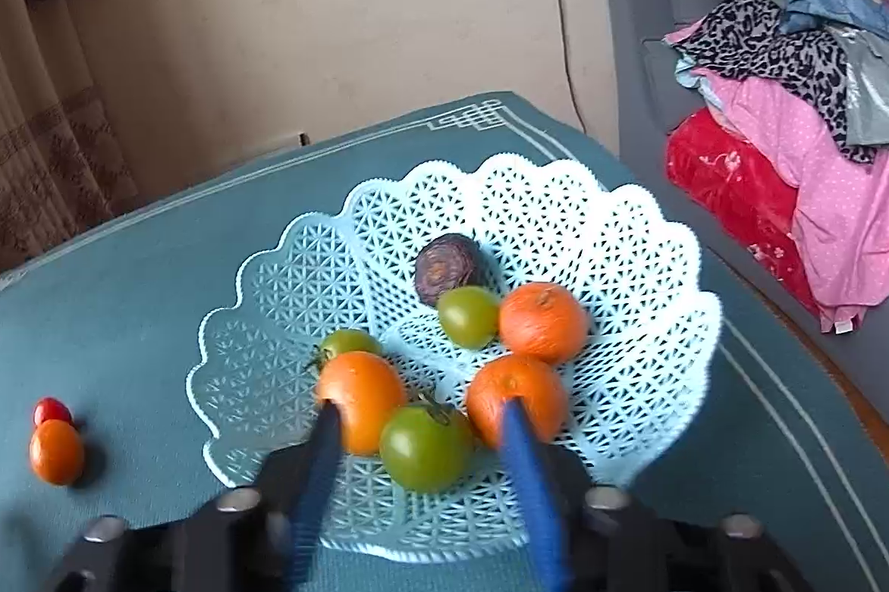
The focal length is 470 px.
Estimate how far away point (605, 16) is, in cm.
134.8
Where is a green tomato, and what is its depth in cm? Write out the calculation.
Pixel: (424, 449)
Edges: (381, 432), (472, 464)
Span in pixels = √((472 - 381)² + (464 - 432)²) = 96 px
Real span ≈ 3.4 cm
Depth = focal length × real span / span in pixels = 470 × 3.4 / 96 = 16.6 cm
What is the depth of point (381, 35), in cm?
126.8
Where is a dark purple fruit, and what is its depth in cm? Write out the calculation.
Pixel: (447, 259)
Edges: (413, 282), (479, 253)
Span in pixels = √((479 - 413)² + (282 - 253)²) = 72 px
Real span ≈ 3.8 cm
Depth = focal length × real span / span in pixels = 470 × 3.8 / 72 = 24.8 cm
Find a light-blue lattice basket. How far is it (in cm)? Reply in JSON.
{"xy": [244, 275], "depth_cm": 22.5}
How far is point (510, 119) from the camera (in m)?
0.444
